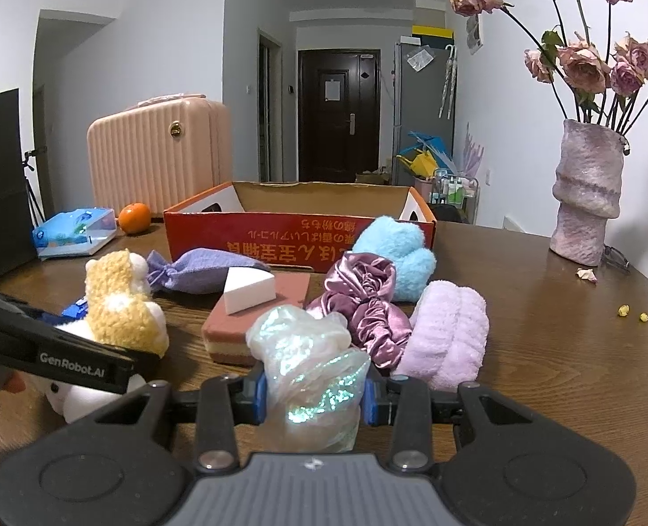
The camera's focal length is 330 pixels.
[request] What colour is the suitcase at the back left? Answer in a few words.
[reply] Pale peachy pink
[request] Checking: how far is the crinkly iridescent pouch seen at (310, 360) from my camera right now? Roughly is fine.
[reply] Roughly 11 cm.
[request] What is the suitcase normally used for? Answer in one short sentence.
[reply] It is used for carrying clothes and belongings when travelling.
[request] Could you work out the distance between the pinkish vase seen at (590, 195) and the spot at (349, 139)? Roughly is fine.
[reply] Roughly 454 cm.
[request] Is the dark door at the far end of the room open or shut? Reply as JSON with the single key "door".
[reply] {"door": "shut"}
